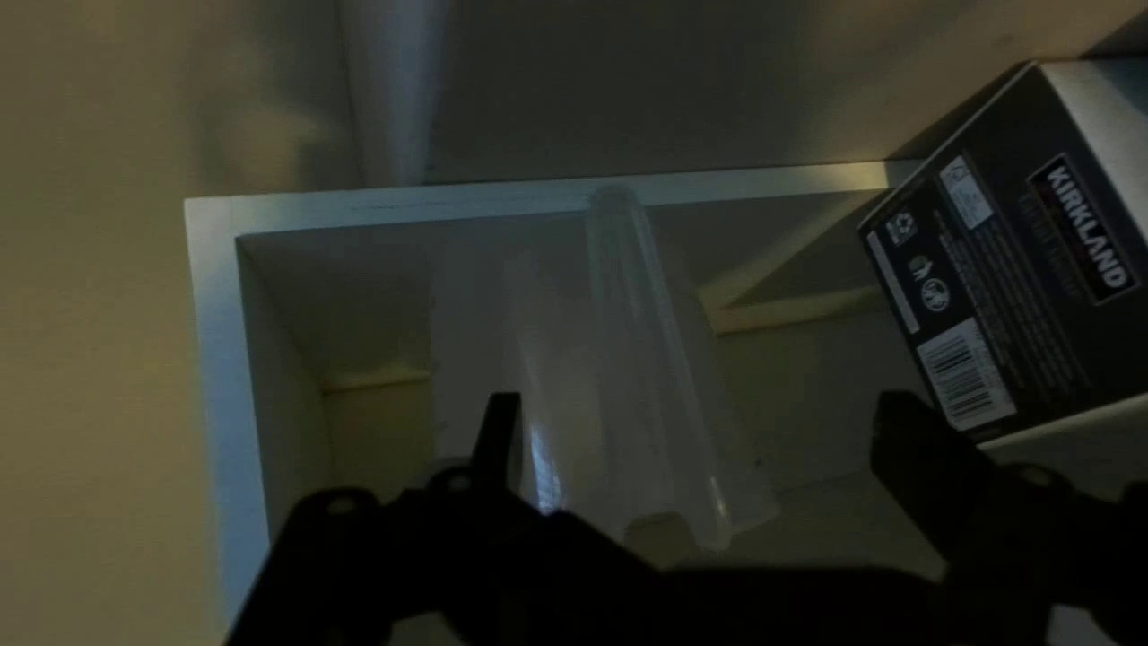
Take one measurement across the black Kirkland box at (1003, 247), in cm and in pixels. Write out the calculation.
True size ≈ 12.8 cm
Opposite edges: (1003, 85), (1003, 435)
Size in pixels = 435 - 85 = 350 px
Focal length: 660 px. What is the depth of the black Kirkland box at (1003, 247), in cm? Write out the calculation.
Distance from the camera = focal length × true size / size in pixels = 660 × 12.8 / 350 = 24.1 cm
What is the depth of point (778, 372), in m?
0.674
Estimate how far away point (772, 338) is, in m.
0.681
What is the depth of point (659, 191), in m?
0.252
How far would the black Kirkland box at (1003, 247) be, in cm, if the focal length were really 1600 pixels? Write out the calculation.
Distance from the camera = focal length × true size / size in pixels = 1600 × 12.8 / 350 = 58.5 cm
